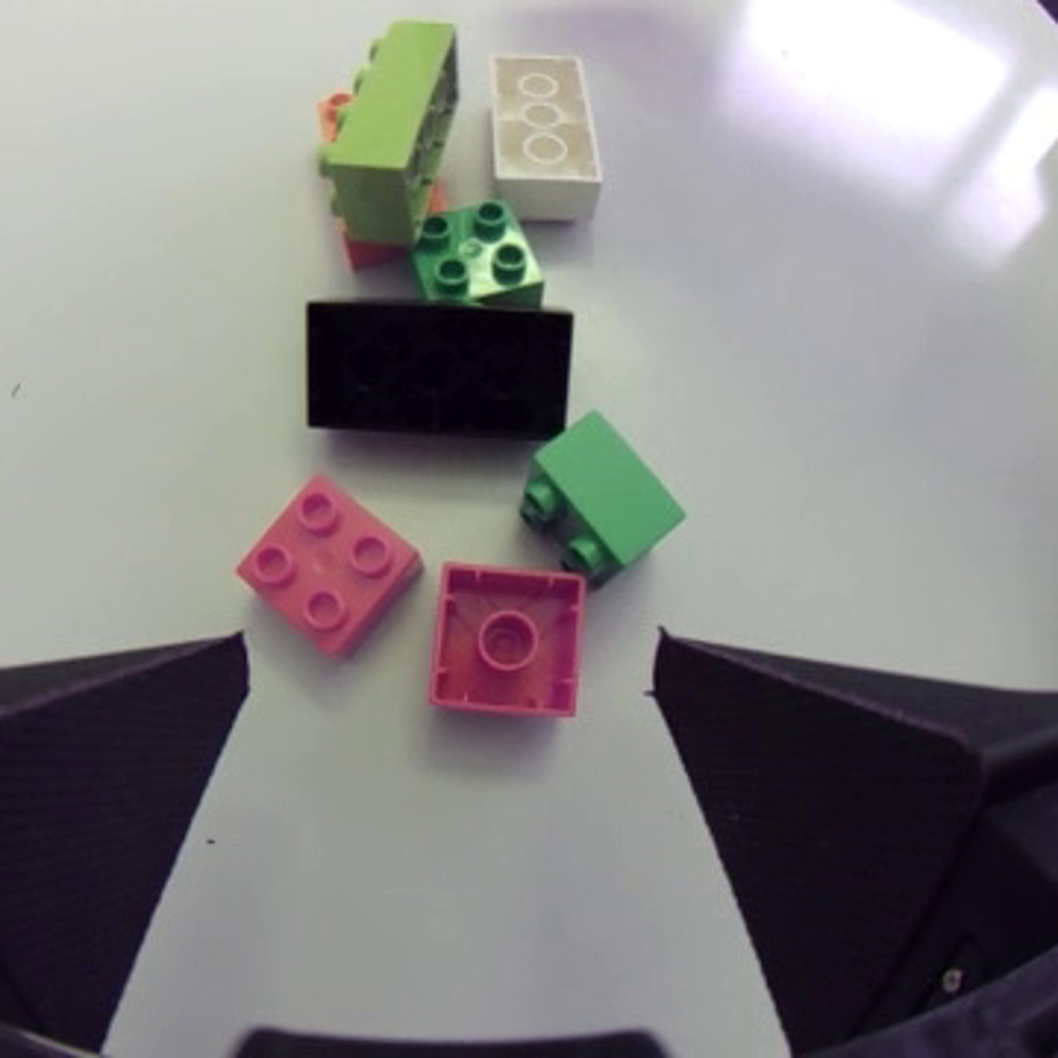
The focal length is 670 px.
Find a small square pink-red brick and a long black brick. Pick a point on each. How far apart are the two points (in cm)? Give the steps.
Small square pink-red brick: pixel (327, 565), depth ≈ 15.0 cm
Long black brick: pixel (436, 371), depth ≈ 15.9 cm
Gap in the image plane ≈ 5.2 cm
Depth gap = 15.9 - 15.0 = 0.9 cm
Total distance = sqrt(gap in the image plane^2 + depth gap^2) = sqrt(5.2^2 + 0.9^2) = 5.3 cm
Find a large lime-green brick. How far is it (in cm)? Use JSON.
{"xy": [389, 119], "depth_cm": 14.6}
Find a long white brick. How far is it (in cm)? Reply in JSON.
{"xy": [542, 133], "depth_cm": 18.5}
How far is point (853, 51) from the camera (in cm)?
23.3
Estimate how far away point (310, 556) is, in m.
0.151
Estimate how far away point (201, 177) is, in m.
0.213
